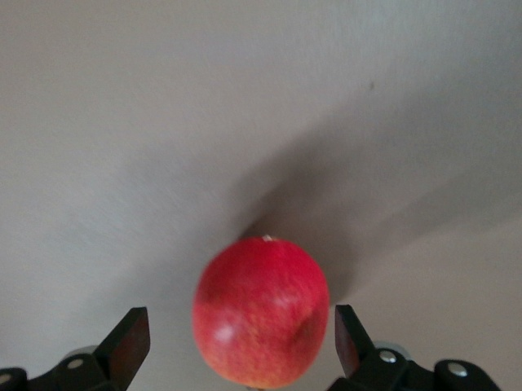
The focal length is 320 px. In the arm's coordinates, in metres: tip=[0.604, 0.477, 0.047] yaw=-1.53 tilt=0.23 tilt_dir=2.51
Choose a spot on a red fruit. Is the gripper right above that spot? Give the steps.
Red fruit: pixel (261, 322)
Going straight down, the gripper lands at: (242, 311)
Gap right in the image ≈ 0.012 m
Gap up in the image ≈ 0.012 m (measured in the arm's xy plane; from this camera angle, the point appears below the landing spot)
Image right, in the arm's axes = (cos(yaw), sin(yaw)) = (cos(-1.53), sin(-1.53)) = (0.041, -0.999)
Image up, in the arm's axes = (-sin(yaw), cos(yaw)) = (0.999, 0.041)
Move = gap right × image right + gap up × image up = 0.012 × (0.041, -0.999) + 0.012 × (0.999, 0.041) = (0.012, -0.011) m
New position = tip + move = (0.604, 0.477) + (0.012, -0.011) = (0.616, 0.466) m
Length of the move = √(0.012² + (-0.011)²) = 0.016 m
Lined up (within 0.02 m)? 0.016 < 0.02, so yes
